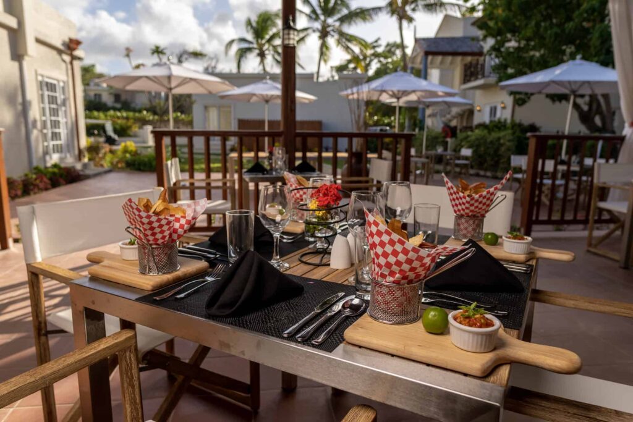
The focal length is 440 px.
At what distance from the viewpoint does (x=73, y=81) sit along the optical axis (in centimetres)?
1169

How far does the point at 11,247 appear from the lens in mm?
4305

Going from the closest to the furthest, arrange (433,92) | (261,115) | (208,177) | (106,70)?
(208,177)
(433,92)
(261,115)
(106,70)

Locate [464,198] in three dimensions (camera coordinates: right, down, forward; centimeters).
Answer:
(55, -5, 164)

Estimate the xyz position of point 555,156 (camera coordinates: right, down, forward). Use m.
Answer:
(2.74, -0.63, 5.07)

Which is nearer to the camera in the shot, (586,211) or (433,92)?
(586,211)

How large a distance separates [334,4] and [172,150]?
54.7 feet

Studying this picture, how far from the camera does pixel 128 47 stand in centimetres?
2850

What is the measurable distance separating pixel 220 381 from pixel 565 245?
161 inches

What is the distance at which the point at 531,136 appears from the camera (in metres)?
4.80

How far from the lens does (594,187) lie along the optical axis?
426 centimetres

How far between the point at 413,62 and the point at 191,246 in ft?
70.4

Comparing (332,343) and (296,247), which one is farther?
(296,247)

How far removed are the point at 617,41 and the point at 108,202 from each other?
5375 mm

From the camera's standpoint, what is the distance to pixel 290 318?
0.99 metres

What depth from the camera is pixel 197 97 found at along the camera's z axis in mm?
17438

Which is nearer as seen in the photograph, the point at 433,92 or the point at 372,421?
the point at 372,421

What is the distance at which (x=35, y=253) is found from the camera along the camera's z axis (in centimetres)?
160

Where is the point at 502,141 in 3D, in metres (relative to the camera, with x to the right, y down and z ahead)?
(4.70, -1.74, 11.15)

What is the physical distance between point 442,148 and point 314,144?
4.39 meters

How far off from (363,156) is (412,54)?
1731 cm

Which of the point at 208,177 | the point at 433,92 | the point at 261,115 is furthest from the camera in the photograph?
the point at 261,115

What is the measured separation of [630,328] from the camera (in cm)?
274
